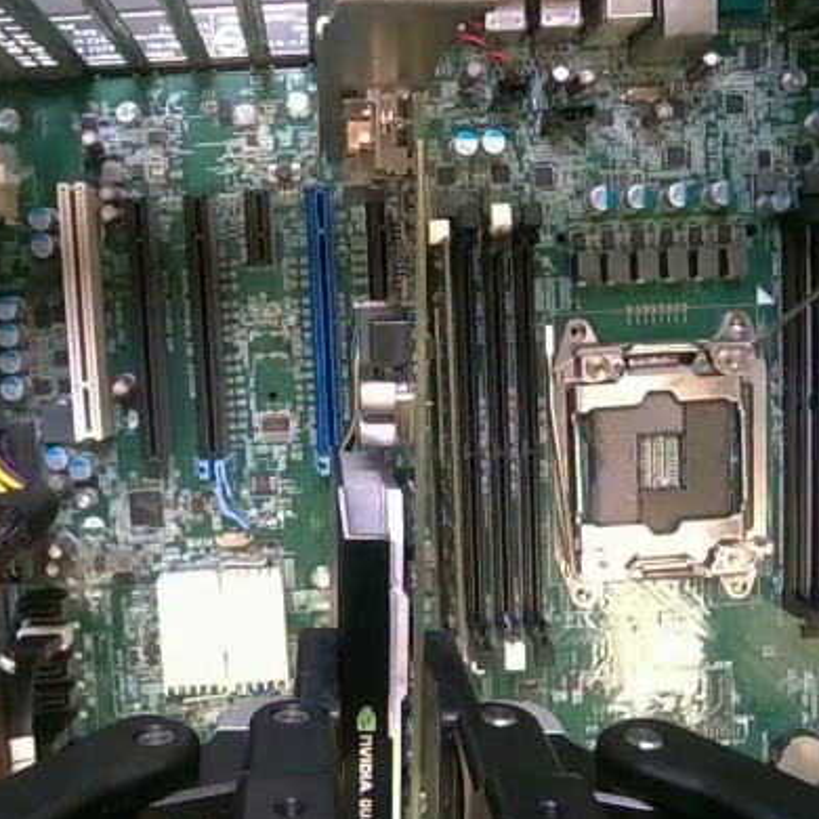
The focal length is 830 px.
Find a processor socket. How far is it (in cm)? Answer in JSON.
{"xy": [660, 425], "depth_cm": 28.9}
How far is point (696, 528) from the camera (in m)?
0.292
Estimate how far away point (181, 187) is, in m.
0.284
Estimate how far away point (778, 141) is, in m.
0.283
